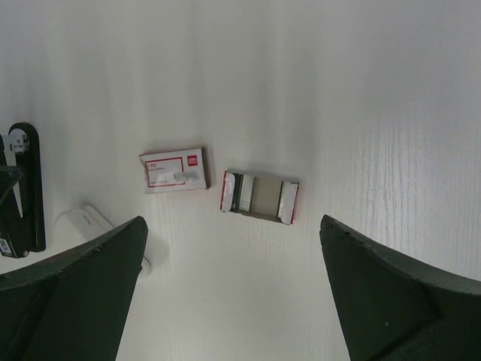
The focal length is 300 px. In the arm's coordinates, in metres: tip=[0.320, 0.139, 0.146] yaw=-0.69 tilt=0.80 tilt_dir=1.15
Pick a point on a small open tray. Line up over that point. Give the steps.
Small open tray: pixel (258, 197)
Spot straight below the gripper: (271, 190)
Error right in the image ≈ -0.011 m
Error up in the image ≈ -0.007 m
Image right, in the arm's axes = (cos(yaw), sin(yaw)) = (cos(-0.69), sin(-0.69)) = (0.771, -0.637)
Image up, in the arm's axes = (-sin(yaw), cos(yaw)) = (0.637, 0.771)
Move = error right · image right + error up · image up = -0.011 · (0.771, -0.637) + (-0.007) · (0.637, 0.771) = (-0.013, 0.002) m
Target = tip + move = (0.320, 0.139) + (-0.013, 0.002) = (0.307, 0.141) m
Length of the move = √((-0.013)² + 0.002²) = 0.013 m
Lined up to begin with (within 0.02 m)? 0.013 < 0.02, so yes
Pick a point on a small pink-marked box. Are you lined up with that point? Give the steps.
Small pink-marked box: pixel (175, 170)
Spot straight below the gripper: (271, 190)
Error right in the image ≈ -0.091 m
Error up in the image ≈ 0.017 m
Image right, in the arm's axes = (cos(yaw), sin(yaw)) = (cos(-0.69), sin(-0.69)) = (0.771, -0.637)
Image up, in the arm's axes = (-sin(yaw), cos(yaw)) = (0.637, 0.771)
Move = error right · image right + error up · image up = -0.091 · (0.771, -0.637) + 0.017 · (0.637, 0.771) = (-0.059, 0.071) m
Target = tip + move = (0.320, 0.139) + (-0.059, 0.071) = (0.261, 0.210) m
Length of the move = √((-0.059)² + 0.071²) = 0.092 m
Lined up (within 0.02 m)? 0.092 ≥ 0.02, so no
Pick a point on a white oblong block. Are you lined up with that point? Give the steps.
White oblong block: pixel (89, 220)
Spot straight below the gripper: (271, 190)
Error right in the image ≈ -0.188 m
Error up in the image ≈ -0.037 m
Image right, in the arm's axes = (cos(yaw), sin(yaw)) = (cos(-0.69), sin(-0.69)) = (0.771, -0.637)
Image up, in the arm's axes = (-sin(yaw), cos(yaw)) = (0.637, 0.771)
Move = error right · image right + error up · image up = -0.188 · (0.771, -0.637) + (-0.037) · (0.637, 0.771) = (-0.169, 0.091) m
Target = tip + move = (0.320, 0.139) + (-0.169, 0.091) = (0.151, 0.230) m
Length of the move = √((-0.169)² + 0.091²) = 0.192 m
Lined up (within 0.02 m)? 0.192 ≥ 0.02, so no
